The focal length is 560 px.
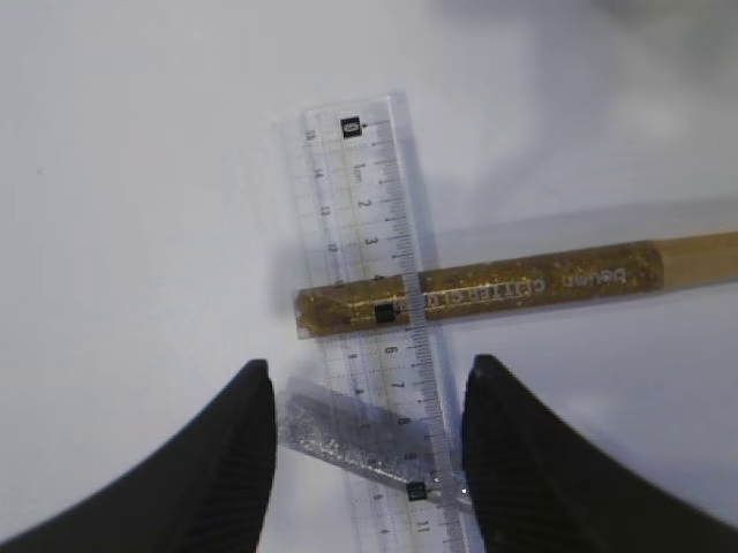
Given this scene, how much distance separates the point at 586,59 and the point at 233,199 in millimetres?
106

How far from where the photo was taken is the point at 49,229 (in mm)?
170

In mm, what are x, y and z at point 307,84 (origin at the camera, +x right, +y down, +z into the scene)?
(-18, -48, 160)

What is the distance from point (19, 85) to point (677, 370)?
0.206 meters

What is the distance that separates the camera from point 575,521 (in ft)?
0.211

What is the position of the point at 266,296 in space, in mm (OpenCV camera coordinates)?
(-31, 12, 167)

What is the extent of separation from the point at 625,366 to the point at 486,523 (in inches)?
3.13

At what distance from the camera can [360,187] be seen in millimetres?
151

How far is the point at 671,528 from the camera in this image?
62 mm

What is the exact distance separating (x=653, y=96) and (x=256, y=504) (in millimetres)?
141

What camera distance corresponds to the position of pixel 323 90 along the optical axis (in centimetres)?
16.0

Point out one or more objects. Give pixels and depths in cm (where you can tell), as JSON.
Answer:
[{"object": "silver glitter glue", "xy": [352, 432], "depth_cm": 15.9}, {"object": "clear ruler", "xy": [381, 265]}, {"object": "gold glue", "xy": [484, 289], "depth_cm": 15.1}]

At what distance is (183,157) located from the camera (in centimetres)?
16.5

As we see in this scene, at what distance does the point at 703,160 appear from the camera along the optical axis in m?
0.155

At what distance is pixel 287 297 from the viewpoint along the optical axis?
0.166 metres

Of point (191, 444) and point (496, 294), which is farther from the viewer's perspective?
point (496, 294)

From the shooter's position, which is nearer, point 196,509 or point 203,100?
point 196,509

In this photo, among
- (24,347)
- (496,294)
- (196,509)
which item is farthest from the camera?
(24,347)
